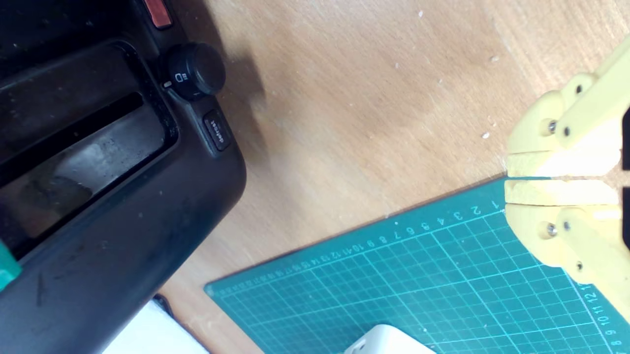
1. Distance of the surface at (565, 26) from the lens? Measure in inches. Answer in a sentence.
The depth is 7.9 inches.
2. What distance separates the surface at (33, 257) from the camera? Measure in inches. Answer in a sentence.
The depth is 6.8 inches.
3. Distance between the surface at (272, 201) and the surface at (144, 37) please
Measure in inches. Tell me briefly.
approx 7.3 inches
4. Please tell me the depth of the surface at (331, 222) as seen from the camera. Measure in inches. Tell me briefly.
13.7 inches or so.
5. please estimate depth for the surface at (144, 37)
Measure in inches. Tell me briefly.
9.1 inches.
